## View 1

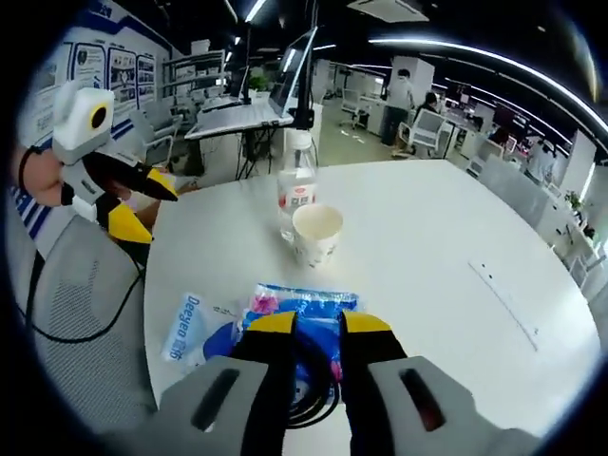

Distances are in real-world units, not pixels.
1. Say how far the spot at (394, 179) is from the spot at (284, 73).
Taking depth into account, the spot at (394, 179) and the spot at (284, 73) are 0.459 m apart.
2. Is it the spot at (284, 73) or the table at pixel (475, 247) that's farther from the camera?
Comparing how far the spot at (284, 73) and the table at pixel (475, 247) are from the camera, the farther is the spot at (284, 73).
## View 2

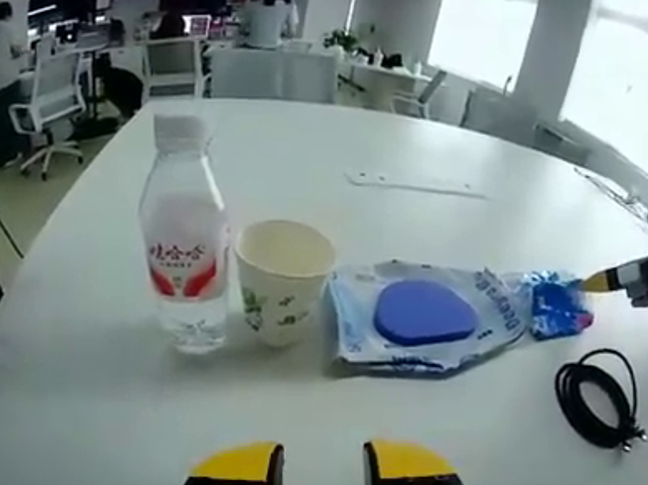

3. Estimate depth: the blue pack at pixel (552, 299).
The blue pack at pixel (552, 299) appears at a camera distance of 0.357 m.
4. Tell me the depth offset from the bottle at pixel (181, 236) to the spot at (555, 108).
The depth of the spot at (555, 108) minus the depth of the bottle at pixel (181, 236) comes out to 2.199 m.
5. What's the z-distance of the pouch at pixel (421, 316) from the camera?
The distance between the lens and the pouch at pixel (421, 316) is 0.310 m.
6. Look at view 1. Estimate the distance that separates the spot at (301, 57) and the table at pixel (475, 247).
As the crow flies, the spot at (301, 57) to the table at pixel (475, 247) is 0.592 m.
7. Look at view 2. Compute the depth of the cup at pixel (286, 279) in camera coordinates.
The cup at pixel (286, 279) has a depth from the camera of 0.222 m.
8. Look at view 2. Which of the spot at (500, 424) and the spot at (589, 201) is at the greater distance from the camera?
In terms of distance to the camera, between the spot at (500, 424) and the spot at (589, 201) the larger belongs to the spot at (589, 201).
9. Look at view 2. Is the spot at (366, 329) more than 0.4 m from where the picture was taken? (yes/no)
No.
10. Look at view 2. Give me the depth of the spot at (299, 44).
The camera is separated from the spot at (299, 44) by 3.973 m.
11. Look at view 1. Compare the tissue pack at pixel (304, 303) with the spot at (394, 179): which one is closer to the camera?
Measured from the camera, the closer of the tissue pack at pixel (304, 303) and the spot at (394, 179) is the tissue pack at pixel (304, 303).
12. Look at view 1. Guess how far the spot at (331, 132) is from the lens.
In camera coordinates, the spot at (331, 132) has a depth of 3.622 m.
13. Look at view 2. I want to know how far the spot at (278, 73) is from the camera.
The depth of the spot at (278, 73) is 1.094 m.
